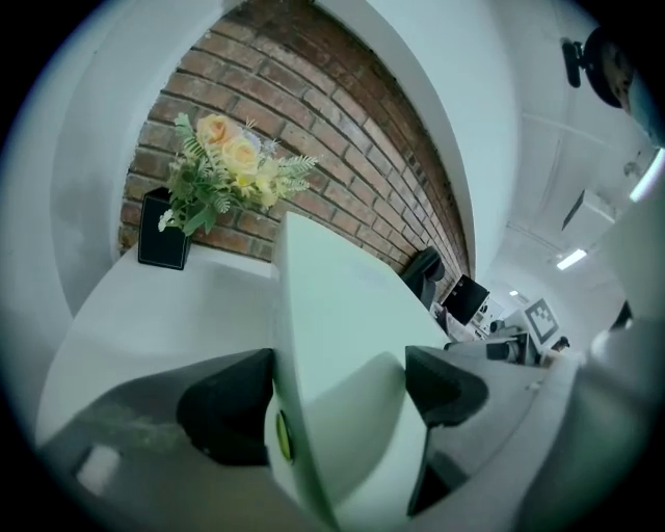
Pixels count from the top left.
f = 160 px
- Tell me which of the folder at column 342, row 311 and pixel column 452, row 194 sits nearer to the lens.
= folder at column 342, row 311
- Find the distance between pixel column 307, row 369 and the camera. In metres, please.
= 0.061
- If you measured straight from the folder at column 342, row 311 to pixel column 452, row 194 with a ruler, what would you get? In metres, please.
= 1.041
- Judging from the image, how far is pixel column 459, row 185 from pixel column 456, row 187? In metres, please.
= 0.034
